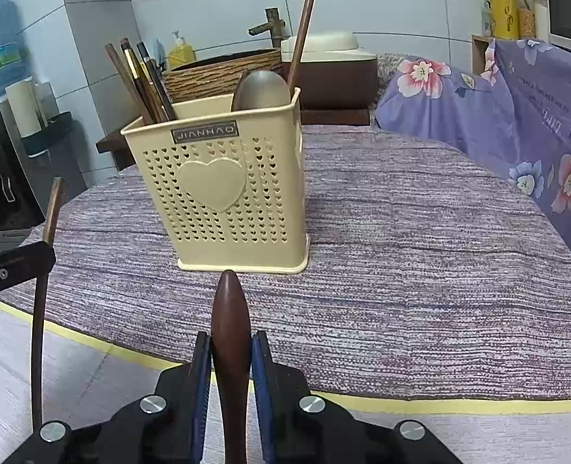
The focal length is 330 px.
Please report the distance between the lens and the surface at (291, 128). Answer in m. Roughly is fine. 0.22 m from the camera.
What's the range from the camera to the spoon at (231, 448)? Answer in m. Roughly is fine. Looks like 0.12 m.
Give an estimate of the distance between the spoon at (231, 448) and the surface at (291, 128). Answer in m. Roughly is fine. approx 0.20 m
